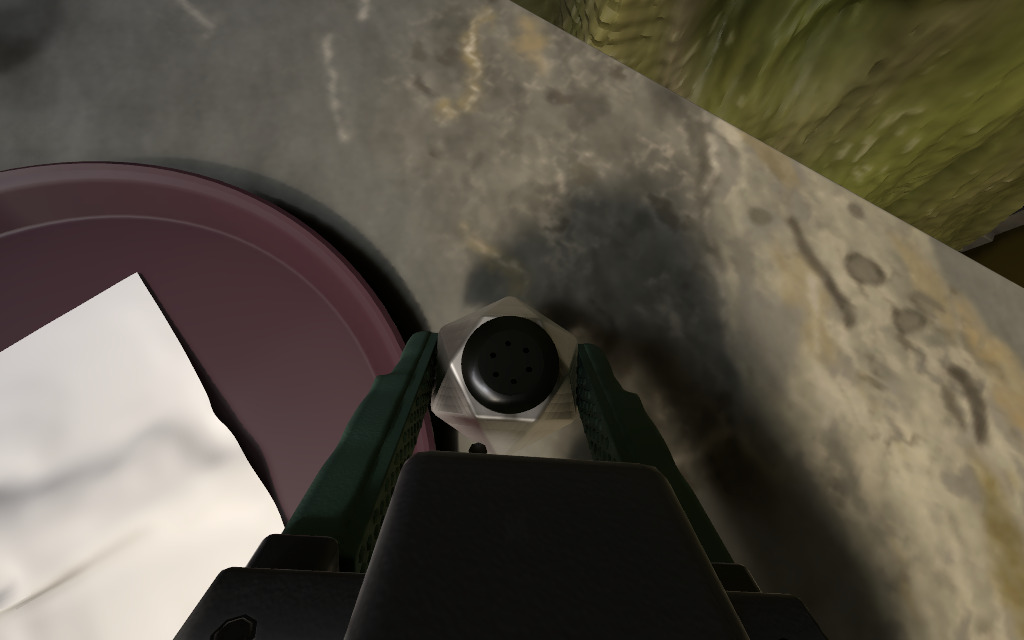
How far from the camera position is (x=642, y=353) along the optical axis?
232 mm

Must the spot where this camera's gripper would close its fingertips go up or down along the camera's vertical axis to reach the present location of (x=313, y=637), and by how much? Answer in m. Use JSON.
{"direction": "down", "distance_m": 0.022}

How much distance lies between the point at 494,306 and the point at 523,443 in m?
0.049

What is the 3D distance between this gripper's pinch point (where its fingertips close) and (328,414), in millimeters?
104

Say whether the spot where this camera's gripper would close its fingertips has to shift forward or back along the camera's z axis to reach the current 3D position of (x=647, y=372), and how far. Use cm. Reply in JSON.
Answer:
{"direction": "forward", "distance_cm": 6.2}

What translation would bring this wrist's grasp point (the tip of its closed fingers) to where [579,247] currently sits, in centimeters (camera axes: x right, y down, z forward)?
(4.2, -5.8, 7.7)

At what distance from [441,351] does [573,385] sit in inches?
1.91

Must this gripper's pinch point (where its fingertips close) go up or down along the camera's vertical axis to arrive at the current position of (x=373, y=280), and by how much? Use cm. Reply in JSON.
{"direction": "up", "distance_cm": 3.7}

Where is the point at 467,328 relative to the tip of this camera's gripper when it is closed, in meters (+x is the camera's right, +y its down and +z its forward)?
(-0.013, -0.012, -0.025)

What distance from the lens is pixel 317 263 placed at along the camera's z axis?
0.214 metres

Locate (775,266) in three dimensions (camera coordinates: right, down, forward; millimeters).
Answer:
(159, -32, 251)

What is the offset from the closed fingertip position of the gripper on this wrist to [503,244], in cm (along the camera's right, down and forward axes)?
(-0.3, -5.9, 7.5)

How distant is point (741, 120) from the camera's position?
2.159 feet

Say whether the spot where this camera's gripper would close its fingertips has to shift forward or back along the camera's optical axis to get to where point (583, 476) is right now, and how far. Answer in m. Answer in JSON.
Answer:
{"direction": "back", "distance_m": 0.122}

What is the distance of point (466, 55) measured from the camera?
27.4 centimetres

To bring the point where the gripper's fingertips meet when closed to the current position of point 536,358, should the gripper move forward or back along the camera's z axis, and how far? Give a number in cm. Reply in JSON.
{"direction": "back", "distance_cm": 3.9}

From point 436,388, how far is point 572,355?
5.0 centimetres

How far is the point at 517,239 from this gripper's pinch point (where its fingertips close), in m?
0.098

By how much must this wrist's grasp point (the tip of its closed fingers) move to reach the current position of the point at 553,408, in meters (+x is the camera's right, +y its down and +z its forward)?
(0.016, 0.015, -0.029)

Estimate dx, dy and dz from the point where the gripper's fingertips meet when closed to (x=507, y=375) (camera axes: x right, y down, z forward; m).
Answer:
(0.001, 0.002, -0.040)
